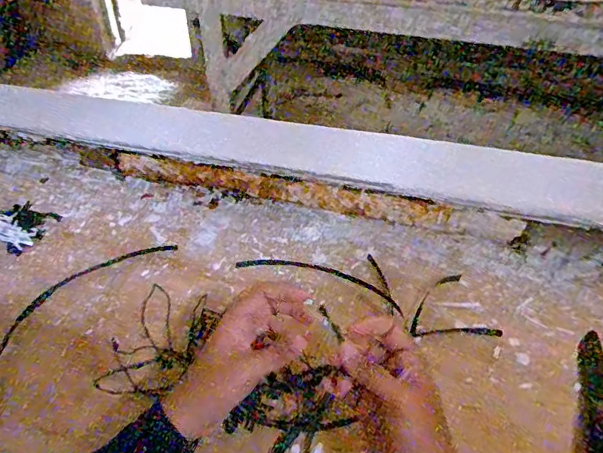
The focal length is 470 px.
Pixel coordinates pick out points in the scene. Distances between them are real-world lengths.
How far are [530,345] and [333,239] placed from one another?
243mm

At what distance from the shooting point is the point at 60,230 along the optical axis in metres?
0.60

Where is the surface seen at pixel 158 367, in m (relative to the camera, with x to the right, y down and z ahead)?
(-0.143, 0.140, 0.464)

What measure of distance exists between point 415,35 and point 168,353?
1203 mm

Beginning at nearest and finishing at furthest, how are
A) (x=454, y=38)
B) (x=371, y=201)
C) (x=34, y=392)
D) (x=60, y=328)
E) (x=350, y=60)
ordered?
(x=34, y=392), (x=60, y=328), (x=371, y=201), (x=454, y=38), (x=350, y=60)

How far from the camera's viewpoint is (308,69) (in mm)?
1534

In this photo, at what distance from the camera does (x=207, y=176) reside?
65.7 cm

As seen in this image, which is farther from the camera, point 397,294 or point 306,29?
point 306,29

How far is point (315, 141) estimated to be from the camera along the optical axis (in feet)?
2.76

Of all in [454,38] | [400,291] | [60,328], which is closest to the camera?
[60,328]

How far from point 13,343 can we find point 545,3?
4.499 ft

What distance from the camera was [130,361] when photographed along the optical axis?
18.45 inches

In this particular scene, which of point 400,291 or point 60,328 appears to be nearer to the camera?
point 60,328

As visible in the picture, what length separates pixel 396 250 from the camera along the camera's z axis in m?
0.60

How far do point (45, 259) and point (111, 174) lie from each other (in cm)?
17.5

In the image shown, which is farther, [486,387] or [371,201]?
[371,201]

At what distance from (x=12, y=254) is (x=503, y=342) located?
0.57m

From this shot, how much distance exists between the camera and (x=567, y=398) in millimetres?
466

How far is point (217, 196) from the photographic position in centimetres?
66.7

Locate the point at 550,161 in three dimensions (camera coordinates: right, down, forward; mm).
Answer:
(414, -109, 827)

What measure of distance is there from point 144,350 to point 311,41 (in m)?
1.23

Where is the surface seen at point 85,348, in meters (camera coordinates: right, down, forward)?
(-0.222, 0.126, 0.474)

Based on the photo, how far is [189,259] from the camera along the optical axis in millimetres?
577
